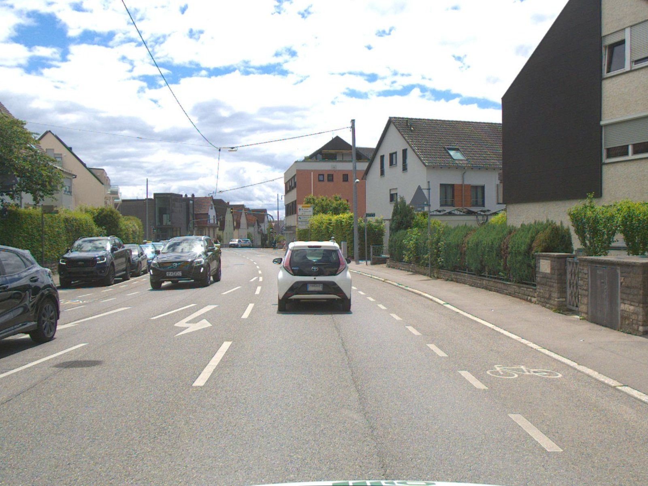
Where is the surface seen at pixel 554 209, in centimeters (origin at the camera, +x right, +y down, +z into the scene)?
(875, -121, 2448)

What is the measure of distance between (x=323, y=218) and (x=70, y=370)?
4855cm

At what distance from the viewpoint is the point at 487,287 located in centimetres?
1878

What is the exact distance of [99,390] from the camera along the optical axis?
6.87m

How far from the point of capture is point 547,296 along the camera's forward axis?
46.9 ft

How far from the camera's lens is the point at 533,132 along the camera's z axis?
25.4 meters

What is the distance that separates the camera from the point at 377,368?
309 inches

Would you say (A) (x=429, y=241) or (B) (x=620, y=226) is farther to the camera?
(A) (x=429, y=241)

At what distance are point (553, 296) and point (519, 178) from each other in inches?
518

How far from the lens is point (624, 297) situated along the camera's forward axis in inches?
425

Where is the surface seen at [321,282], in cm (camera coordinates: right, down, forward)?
(-4, 77, 1349)

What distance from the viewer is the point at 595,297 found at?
12014mm

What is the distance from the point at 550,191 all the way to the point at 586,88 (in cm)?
384

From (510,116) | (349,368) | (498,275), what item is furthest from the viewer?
(510,116)

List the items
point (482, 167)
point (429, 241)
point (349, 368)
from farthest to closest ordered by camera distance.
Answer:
point (482, 167), point (429, 241), point (349, 368)

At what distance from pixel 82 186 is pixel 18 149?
51506 mm

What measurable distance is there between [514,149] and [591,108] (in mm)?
4325

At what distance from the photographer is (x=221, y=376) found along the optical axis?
7.36 meters

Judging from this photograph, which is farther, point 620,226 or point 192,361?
point 620,226

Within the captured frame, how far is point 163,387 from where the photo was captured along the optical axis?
6.88 metres

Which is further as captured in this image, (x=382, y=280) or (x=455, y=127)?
(x=455, y=127)

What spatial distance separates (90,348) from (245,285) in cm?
1328

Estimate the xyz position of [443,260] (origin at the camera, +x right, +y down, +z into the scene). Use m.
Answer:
(4.37, 0.62, 23.85)
